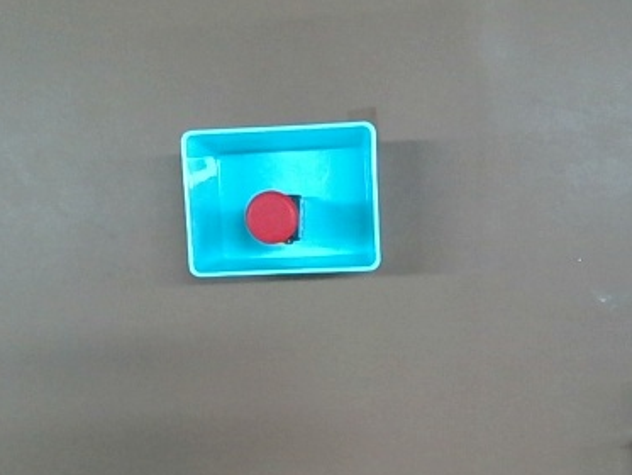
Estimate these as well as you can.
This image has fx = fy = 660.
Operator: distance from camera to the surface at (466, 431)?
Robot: 55.2 centimetres
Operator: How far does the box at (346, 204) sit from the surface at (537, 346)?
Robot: 20.3 centimetres
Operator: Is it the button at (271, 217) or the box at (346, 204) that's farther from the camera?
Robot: the box
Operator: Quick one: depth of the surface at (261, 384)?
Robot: 56.8 centimetres
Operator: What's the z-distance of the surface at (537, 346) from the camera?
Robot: 54.5 centimetres
